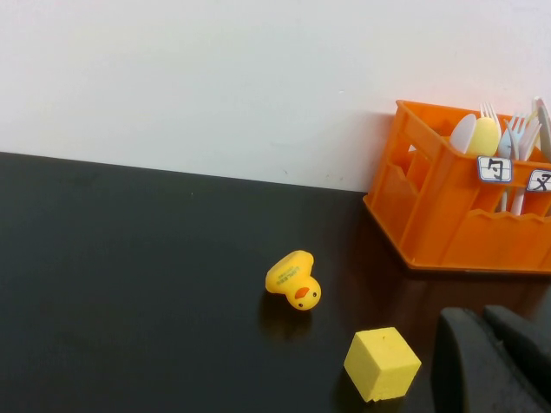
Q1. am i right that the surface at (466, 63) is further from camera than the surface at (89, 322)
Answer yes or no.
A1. Yes

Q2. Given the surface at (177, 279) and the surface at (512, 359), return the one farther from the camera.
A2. The surface at (177, 279)

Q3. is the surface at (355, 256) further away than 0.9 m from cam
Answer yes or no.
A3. No

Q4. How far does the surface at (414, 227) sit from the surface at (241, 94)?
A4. 0.238 m

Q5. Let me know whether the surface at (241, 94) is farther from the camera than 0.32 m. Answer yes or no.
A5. Yes

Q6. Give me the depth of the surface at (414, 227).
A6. 0.542 m

